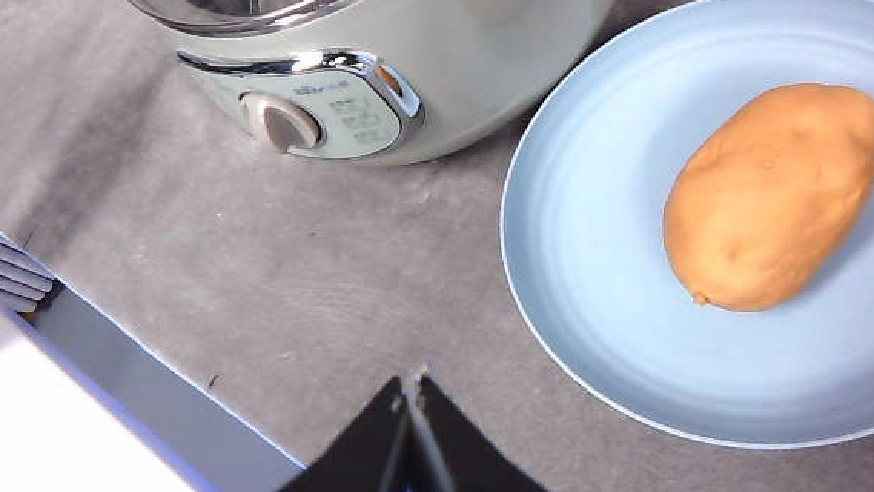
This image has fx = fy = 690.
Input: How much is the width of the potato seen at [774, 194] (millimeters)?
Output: 60 mm.
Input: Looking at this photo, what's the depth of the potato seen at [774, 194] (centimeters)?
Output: 24.4 cm.
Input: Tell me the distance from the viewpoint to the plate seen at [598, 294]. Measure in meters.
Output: 0.314 m.
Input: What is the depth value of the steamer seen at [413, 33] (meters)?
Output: 0.279 m.
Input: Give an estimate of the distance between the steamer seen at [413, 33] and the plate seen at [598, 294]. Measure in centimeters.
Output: 14.0 cm.
